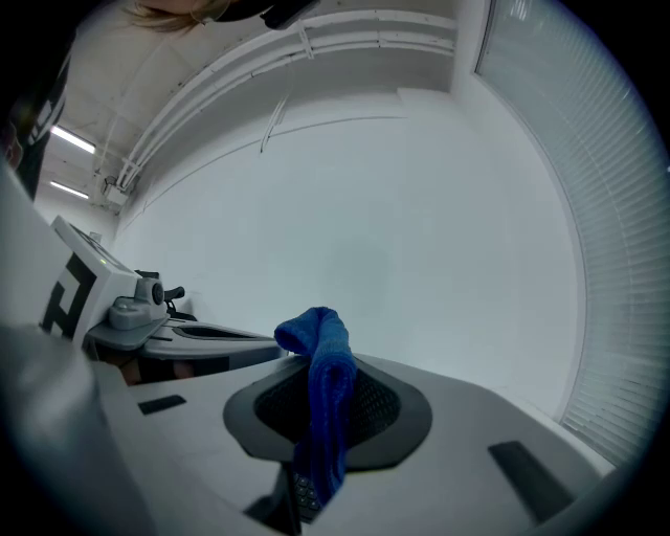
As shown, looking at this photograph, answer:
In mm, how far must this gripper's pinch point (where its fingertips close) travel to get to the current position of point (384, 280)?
493

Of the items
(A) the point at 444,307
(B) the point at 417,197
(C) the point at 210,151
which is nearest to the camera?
(A) the point at 444,307

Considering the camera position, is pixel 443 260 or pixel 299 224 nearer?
pixel 443 260

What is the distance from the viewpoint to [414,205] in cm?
56.7

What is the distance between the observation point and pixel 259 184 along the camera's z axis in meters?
0.749

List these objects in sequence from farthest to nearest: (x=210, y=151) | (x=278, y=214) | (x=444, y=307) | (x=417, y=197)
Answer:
(x=210, y=151)
(x=278, y=214)
(x=417, y=197)
(x=444, y=307)

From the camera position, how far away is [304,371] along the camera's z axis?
8.3 centimetres

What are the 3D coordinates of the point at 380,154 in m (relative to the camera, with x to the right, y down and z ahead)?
(0.222, -0.559, 0.628)

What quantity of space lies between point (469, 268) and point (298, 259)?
676 millimetres

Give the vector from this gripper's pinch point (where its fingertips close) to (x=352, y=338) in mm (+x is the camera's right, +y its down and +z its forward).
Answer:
(77, 192, 452)

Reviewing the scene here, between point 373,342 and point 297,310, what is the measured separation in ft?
1.035

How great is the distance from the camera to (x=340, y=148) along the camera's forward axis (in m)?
0.676

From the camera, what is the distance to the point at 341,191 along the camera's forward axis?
2.104 feet

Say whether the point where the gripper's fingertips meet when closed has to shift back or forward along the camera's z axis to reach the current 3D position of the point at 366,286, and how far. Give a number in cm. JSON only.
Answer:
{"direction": "forward", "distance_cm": 46.4}

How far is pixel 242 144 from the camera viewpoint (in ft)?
2.811

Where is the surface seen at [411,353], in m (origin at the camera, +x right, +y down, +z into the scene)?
(0.284, 0.292, 0.501)

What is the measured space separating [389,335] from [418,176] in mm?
669

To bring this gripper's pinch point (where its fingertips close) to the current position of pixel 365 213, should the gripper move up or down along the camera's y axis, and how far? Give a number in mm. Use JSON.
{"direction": "up", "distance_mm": 294}

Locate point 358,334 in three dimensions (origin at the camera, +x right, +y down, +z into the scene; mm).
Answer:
(92, 227, 555)

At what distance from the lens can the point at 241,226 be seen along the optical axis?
735 mm

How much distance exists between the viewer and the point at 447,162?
55.4 cm

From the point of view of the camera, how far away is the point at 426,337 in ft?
1.630

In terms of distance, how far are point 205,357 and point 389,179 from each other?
767 millimetres

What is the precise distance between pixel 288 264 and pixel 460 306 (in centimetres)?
69.2

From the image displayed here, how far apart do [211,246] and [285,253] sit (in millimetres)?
509
